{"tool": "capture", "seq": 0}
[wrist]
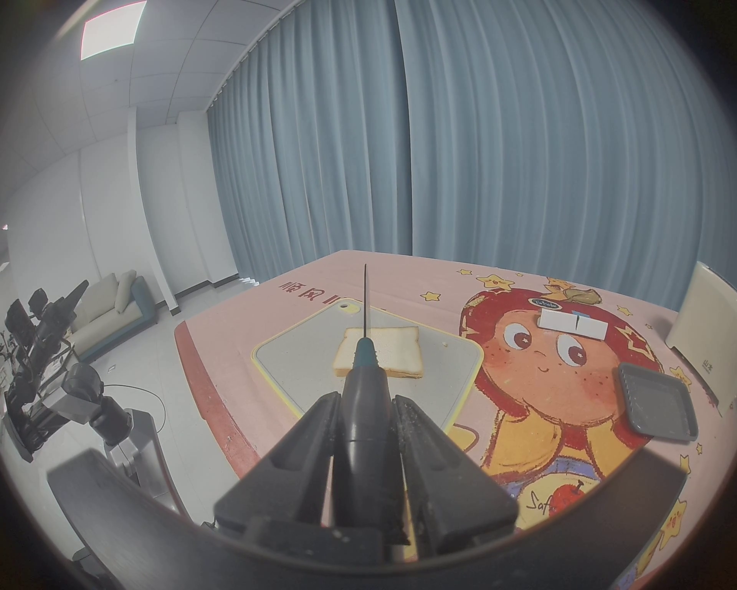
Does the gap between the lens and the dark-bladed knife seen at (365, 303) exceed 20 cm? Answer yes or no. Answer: yes
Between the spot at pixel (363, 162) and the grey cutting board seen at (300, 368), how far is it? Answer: 120.4 cm or so.
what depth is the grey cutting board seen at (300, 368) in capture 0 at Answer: Roughly 22.5 cm.
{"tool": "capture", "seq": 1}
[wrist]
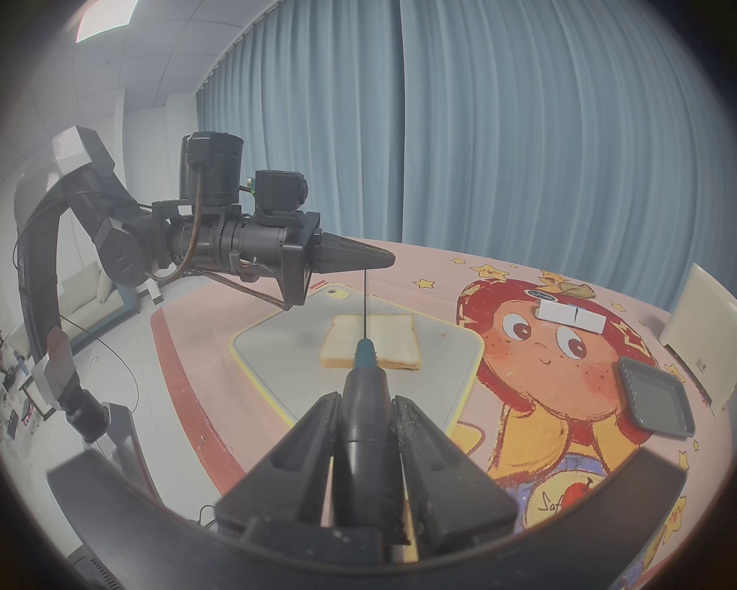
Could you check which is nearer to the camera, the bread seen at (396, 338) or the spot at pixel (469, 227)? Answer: The bread seen at (396, 338) is the nearer one.
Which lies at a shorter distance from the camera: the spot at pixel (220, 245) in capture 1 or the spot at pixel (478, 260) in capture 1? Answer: The spot at pixel (220, 245) in capture 1 is nearer.
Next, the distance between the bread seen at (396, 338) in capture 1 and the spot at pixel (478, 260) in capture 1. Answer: ~36.7 cm
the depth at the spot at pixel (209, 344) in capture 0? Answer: Looks like 27.7 cm.
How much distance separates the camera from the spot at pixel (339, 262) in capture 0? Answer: 60.4 cm.
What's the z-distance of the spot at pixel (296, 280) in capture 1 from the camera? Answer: It's 14.7 cm away.
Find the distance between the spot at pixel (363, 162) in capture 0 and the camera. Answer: The spot at pixel (363, 162) in capture 0 sits about 104.8 cm away.
